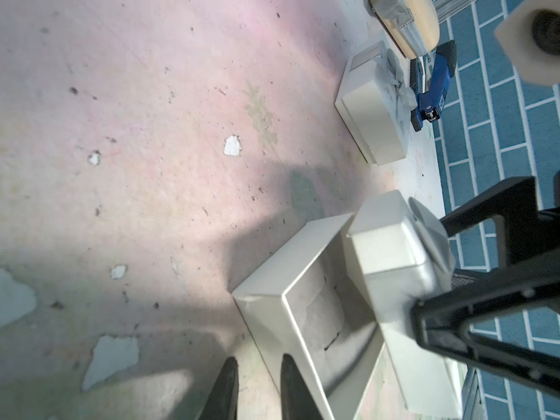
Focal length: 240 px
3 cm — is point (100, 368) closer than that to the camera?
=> no
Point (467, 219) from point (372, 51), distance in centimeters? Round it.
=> 15 cm
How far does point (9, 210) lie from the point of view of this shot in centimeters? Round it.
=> 6 cm
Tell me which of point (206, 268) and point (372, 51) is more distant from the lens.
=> point (372, 51)
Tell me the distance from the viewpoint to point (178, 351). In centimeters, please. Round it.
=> 8 cm
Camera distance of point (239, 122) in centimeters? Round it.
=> 12 cm
